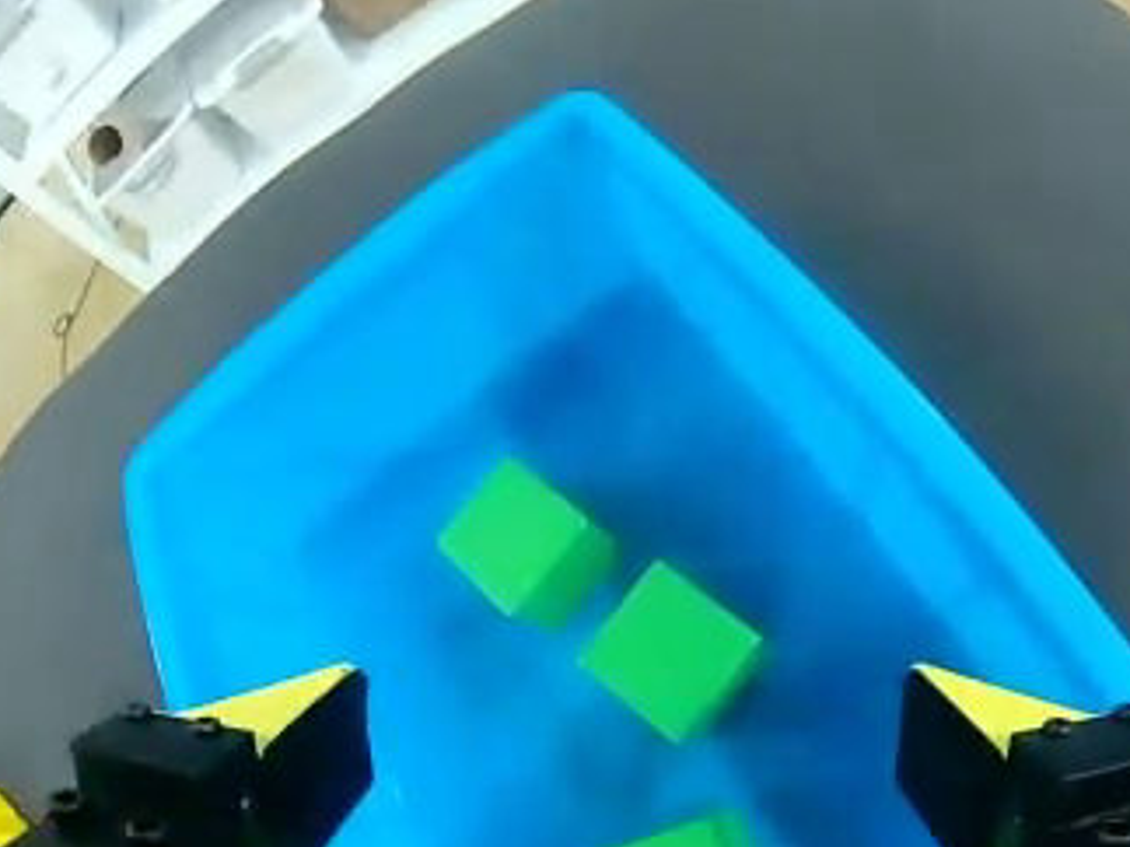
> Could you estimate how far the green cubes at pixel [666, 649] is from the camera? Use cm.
Its depth is about 15.3 centimeters.
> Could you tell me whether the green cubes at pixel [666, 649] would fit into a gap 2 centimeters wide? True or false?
false
